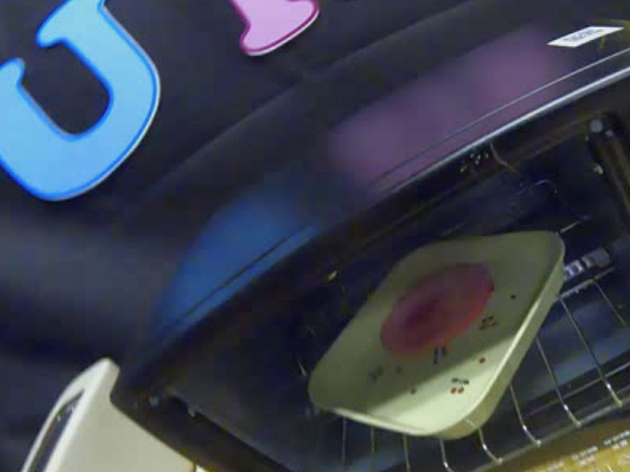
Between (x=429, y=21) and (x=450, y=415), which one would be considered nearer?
(x=450, y=415)

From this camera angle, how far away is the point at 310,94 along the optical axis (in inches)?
27.48

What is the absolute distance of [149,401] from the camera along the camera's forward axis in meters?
0.230

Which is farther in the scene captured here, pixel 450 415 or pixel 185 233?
pixel 185 233

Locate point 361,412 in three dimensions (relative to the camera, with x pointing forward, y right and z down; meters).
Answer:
(0.263, 0.022, 0.106)

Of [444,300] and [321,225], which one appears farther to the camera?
[444,300]

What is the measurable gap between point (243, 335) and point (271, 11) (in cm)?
59.8

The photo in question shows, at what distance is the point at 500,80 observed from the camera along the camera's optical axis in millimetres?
219

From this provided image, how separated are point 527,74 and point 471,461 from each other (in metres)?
0.220

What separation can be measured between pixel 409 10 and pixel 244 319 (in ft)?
1.979

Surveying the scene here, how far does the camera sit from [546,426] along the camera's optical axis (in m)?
0.224

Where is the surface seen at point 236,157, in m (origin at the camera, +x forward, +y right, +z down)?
(0.732, -0.114, -0.129)

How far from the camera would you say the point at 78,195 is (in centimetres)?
75.0

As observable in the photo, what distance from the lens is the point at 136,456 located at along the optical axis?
47.1 centimetres

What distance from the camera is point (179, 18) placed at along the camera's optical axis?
2.161 feet

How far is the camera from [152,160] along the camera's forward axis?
28.86 inches

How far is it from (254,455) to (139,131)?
0.596 meters

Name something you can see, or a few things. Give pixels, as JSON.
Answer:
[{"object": "wire rack", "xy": [498, 447]}, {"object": "food", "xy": [441, 327]}]
